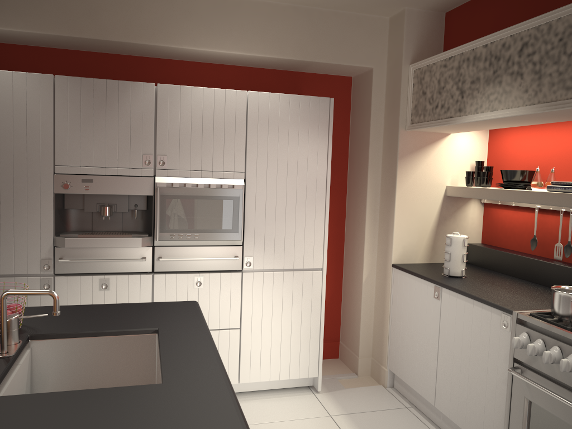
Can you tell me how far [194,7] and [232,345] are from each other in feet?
8.17

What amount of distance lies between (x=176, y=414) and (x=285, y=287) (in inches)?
92.4

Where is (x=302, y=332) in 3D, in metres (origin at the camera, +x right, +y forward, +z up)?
(0.13, 3.76, -0.92)

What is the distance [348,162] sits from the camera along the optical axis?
4.52 metres

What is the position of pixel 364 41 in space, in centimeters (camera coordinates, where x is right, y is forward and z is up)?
(64, 402, 138)

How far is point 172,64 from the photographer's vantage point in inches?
159

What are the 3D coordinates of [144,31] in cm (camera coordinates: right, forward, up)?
(-101, 355, 129)

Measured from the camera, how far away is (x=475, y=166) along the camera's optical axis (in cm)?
409

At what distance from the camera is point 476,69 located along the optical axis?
122 inches

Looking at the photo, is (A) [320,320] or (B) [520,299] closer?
(B) [520,299]

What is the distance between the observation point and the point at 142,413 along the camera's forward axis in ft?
4.47

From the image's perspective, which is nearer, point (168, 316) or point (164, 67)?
point (168, 316)

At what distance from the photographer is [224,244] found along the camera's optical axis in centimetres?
353

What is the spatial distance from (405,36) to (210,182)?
6.19ft

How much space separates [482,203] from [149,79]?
293 cm

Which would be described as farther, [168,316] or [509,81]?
[509,81]

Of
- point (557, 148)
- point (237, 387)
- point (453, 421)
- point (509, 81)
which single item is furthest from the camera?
point (237, 387)

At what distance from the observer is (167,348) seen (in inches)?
73.5

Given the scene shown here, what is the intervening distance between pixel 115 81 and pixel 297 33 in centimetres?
145

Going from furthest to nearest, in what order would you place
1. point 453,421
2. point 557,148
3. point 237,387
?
point 237,387 > point 557,148 > point 453,421

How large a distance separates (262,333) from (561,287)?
2.01 metres

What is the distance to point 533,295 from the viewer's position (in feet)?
9.98

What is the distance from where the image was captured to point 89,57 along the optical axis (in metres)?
3.86
